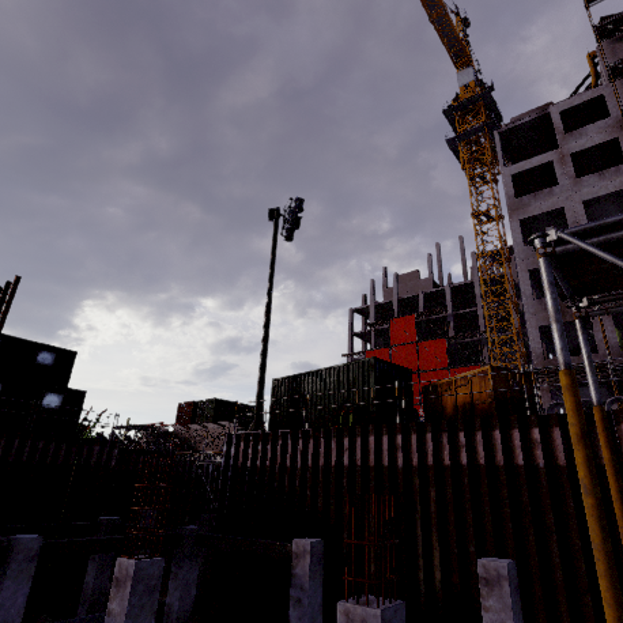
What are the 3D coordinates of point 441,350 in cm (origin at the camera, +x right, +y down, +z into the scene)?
(1651, 473, 5422)

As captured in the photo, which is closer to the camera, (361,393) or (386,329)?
(361,393)

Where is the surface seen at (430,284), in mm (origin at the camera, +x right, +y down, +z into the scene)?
(18239, -4161, 64856)

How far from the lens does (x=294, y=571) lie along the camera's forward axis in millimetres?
11807

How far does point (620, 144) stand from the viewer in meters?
27.0

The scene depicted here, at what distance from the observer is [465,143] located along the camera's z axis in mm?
48712

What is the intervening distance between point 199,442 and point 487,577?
3161cm

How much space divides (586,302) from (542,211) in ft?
95.2

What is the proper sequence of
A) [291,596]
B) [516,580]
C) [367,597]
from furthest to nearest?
1. [291,596]
2. [516,580]
3. [367,597]

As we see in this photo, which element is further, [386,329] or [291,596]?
[386,329]

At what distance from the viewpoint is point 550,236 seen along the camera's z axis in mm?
3077

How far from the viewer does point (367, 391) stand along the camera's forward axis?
52.9 ft

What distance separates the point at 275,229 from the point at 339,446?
11719 mm

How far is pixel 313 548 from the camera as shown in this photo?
1182 cm

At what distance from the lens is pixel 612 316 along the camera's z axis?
2610 cm

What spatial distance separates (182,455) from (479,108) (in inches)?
1848

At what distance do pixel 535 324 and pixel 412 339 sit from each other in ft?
99.3

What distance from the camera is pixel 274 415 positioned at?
19712 millimetres

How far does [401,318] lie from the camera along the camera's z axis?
59249 mm

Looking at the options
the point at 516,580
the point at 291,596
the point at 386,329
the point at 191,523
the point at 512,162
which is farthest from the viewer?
the point at 386,329

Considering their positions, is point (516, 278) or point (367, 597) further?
point (516, 278)

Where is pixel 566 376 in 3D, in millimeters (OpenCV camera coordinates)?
(1647, 409, 2739)

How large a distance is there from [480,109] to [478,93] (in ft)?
7.38
